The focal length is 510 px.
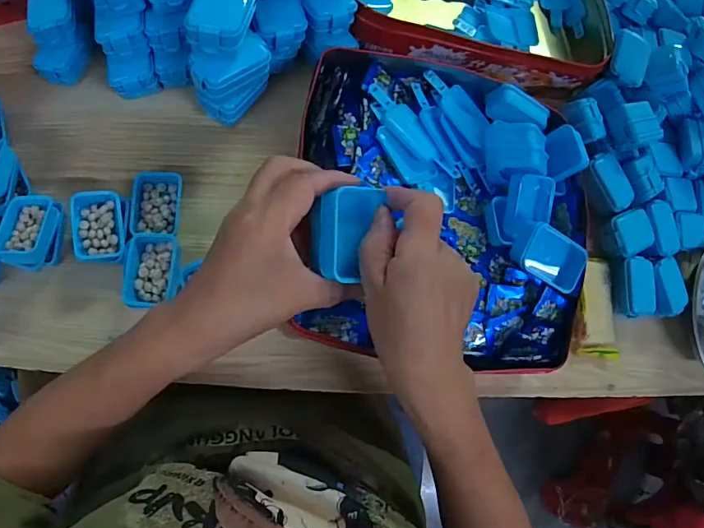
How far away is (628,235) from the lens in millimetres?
462

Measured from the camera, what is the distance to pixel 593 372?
1.554 feet

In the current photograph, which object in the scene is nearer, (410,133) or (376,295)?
(376,295)

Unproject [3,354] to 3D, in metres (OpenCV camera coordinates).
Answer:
(-0.307, 0.075, 0.366)

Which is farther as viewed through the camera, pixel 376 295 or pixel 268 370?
pixel 268 370

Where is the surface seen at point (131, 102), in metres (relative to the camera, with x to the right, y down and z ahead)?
(-0.200, -0.157, 0.425)

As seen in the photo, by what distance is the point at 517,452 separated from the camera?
1.234 m

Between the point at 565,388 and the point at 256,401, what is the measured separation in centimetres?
30.1

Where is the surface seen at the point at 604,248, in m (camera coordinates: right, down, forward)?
(0.265, -0.022, 0.480)

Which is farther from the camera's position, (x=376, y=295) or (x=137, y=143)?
(x=137, y=143)

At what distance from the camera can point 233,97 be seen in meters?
0.393

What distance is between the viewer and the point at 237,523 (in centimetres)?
24.3

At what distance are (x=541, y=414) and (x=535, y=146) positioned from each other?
0.582m

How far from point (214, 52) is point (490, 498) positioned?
0.371 metres

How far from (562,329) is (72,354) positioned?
0.429m

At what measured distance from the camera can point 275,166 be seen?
30.3cm

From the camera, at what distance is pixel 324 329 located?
1.322 ft

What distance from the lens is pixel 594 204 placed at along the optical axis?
0.497 m

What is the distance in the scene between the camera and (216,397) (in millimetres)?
400

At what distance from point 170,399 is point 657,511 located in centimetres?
95.2

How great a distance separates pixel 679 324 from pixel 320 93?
47.0 centimetres
